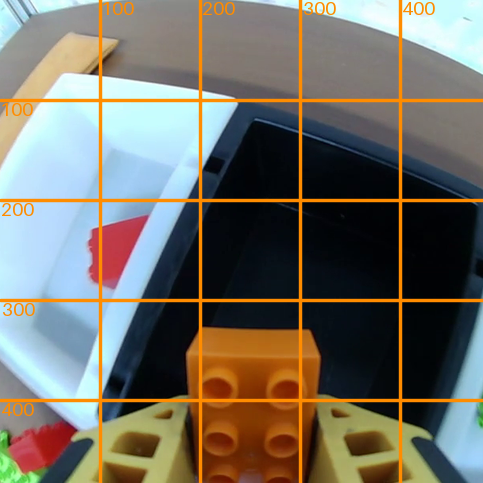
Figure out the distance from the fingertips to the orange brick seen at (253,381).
1 inch
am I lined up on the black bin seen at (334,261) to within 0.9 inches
no
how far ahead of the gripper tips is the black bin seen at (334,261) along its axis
4 inches
